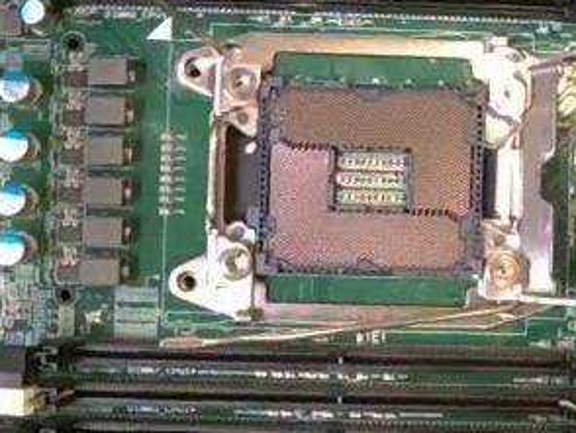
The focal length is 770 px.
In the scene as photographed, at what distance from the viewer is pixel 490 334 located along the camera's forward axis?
0.668 ft

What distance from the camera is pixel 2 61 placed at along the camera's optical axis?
20.8 centimetres

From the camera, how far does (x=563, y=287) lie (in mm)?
203

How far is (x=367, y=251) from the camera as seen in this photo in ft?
0.665

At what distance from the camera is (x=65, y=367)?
0.664 feet

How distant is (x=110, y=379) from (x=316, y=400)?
5.4 centimetres

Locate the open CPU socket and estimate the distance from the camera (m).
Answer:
(375, 179), 0.205 m

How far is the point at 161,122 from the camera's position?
0.678 feet

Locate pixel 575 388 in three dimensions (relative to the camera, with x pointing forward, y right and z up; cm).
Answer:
(19.7, 7.5, -4.5)

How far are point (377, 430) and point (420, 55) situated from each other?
0.328 ft

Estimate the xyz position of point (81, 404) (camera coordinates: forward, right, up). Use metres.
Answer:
(0.202, -0.054, -0.049)

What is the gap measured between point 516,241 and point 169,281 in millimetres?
91

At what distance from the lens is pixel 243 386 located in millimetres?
201

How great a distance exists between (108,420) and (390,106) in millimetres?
111

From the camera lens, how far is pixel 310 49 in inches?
8.14
